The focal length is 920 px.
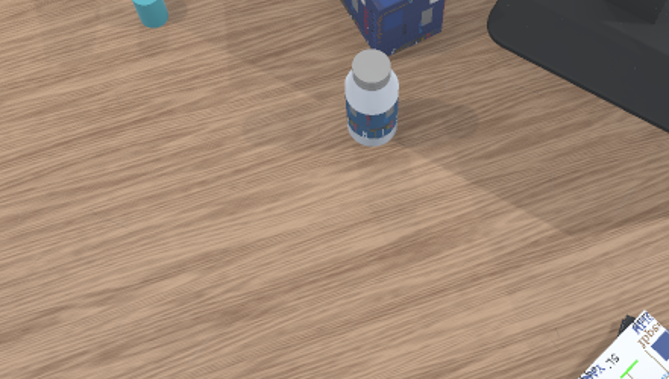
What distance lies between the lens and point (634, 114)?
31.55 inches

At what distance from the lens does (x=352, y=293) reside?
2.473 feet

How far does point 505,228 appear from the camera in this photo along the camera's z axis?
77.0 centimetres

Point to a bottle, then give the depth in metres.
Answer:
(372, 99), 0.734 metres

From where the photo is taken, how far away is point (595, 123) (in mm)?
804

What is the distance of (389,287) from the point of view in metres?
0.75

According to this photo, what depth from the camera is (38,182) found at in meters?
0.80

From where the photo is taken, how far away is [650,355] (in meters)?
0.70

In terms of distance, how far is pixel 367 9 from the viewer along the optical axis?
0.79 m
